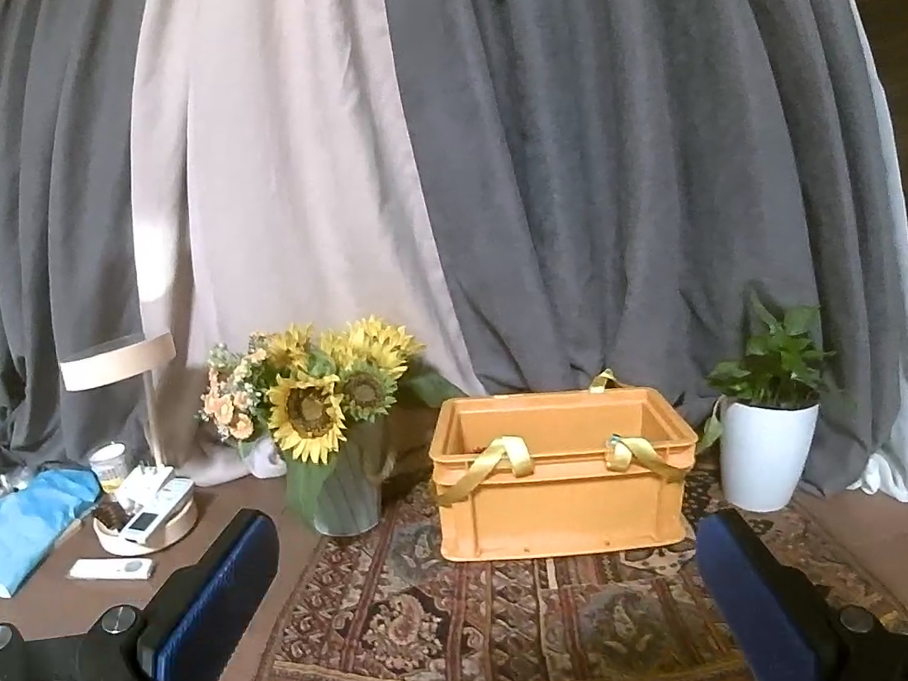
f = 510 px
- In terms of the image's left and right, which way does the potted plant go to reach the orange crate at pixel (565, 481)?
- left
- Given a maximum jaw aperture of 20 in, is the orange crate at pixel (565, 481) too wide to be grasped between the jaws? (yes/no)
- no
